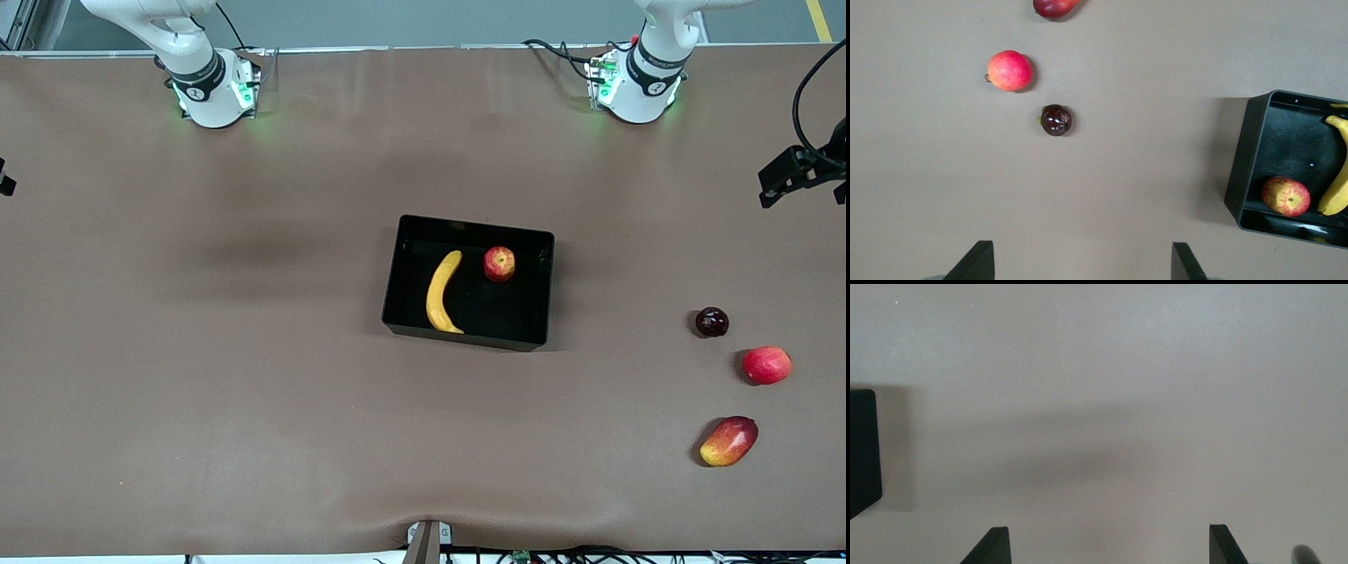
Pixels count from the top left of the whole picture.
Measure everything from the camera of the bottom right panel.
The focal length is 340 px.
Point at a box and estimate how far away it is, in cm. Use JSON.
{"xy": [863, 450], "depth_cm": 61.3}
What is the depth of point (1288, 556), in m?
0.67
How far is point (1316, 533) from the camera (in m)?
0.66
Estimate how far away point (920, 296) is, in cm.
61.8
